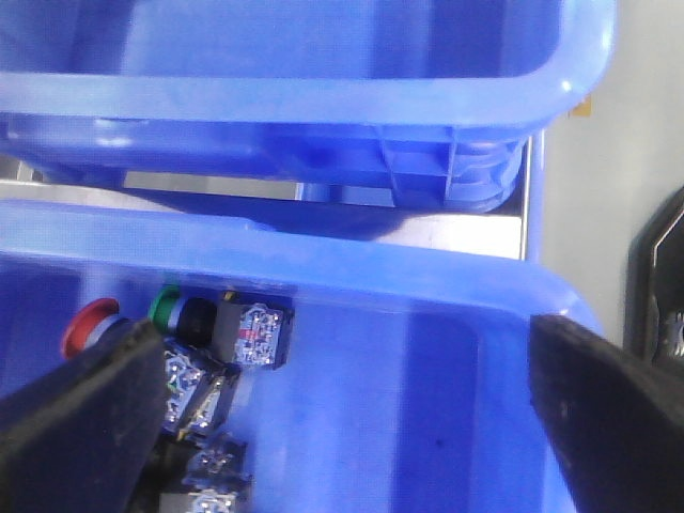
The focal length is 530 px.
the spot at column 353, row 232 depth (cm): 31.9
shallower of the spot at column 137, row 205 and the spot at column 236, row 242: spot at column 236, row 242
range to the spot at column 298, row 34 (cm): 35.2
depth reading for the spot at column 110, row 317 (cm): 29.3
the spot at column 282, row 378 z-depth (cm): 31.5
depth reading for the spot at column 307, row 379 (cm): 31.7
